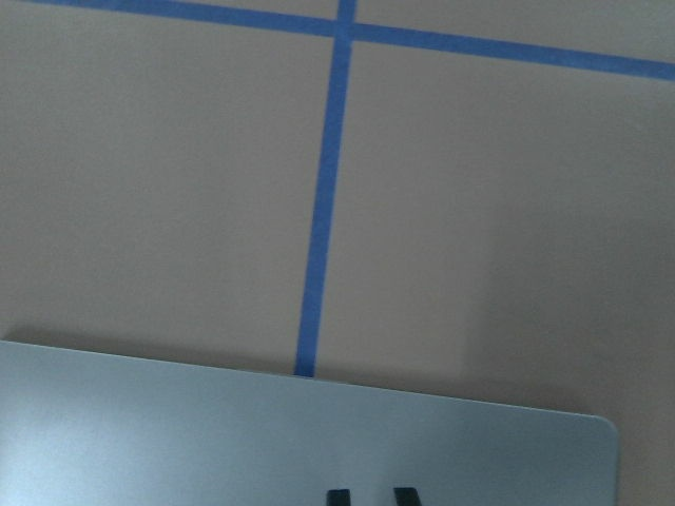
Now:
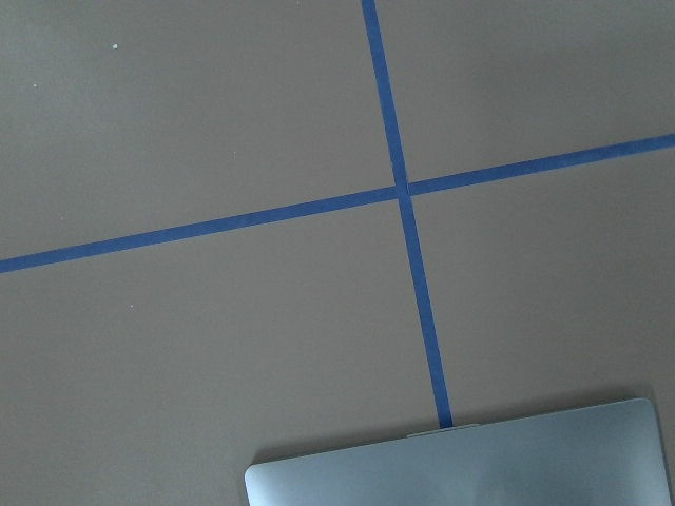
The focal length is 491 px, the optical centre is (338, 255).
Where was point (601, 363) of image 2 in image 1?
[552, 348]
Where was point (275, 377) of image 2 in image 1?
[82, 231]
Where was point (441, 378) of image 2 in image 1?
[317, 303]
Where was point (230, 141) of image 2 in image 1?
out of view
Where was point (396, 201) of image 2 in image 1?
[330, 41]
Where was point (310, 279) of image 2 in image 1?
[180, 109]
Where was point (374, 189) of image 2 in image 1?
[308, 16]
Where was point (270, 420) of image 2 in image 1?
[53, 289]
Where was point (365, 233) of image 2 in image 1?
[276, 70]
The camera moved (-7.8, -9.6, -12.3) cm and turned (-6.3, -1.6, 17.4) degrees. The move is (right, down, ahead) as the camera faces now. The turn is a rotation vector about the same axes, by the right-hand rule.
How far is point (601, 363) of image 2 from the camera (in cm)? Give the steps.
Match in image 1: (552, 348)
Lens distortion: small
Corrected for the turn = (552, 348) rotated by (6.3, 1.6, -17.4) degrees = (577, 224)
Parallax in y = 224 − 363 = -139 px
Pixels from centre = 224 − 255 = -31 px
Depth = (focal length × move down − pixels from centre × move ahead) ÷ parallax = (491 × (-9.6) − (-31) × (-12.3)) ÷ (-139) = (-4713.6 − 381.3) ÷ (-139) = -5094.9 ÷ (-139) = 36.7 cm
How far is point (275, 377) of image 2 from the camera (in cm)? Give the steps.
Match in image 1: (82, 231)
Lens distortion: small
Corrected for the turn = (82, 231) rotated by (6.3, 1.6, -17.4) degrees = (95, 253)
Parallax in x = 95 − 275 = -180 px
Pixels from centre = 95 − 338 = -243 px
Depth = (focal length × move right − pixels from centre × move ahead) ÷ parallax = (491 × (-7.8) − (-243) × (-12.3)) ÷ (-180) = (-3829.8 − 2988.9) ÷ (-180) = -6818.7 ÷ (-180) = 37.9 cm
